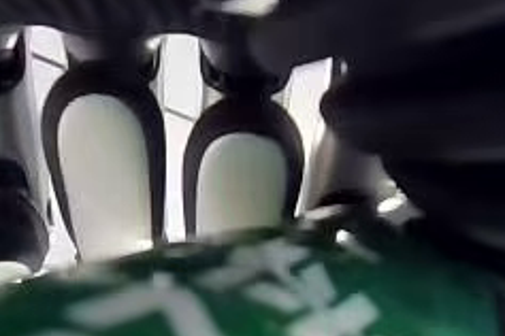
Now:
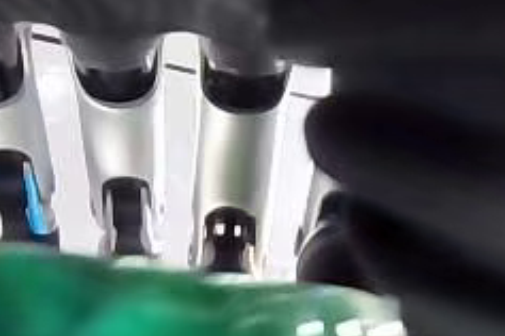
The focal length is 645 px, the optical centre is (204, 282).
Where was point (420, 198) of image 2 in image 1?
on the gripper
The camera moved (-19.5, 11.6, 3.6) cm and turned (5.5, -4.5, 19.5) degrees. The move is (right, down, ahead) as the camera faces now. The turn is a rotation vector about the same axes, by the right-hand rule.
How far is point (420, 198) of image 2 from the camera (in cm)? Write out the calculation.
Match in image 1: it moves with the camera, so can't triangulate
Depth by eye ≈ 6.2 cm
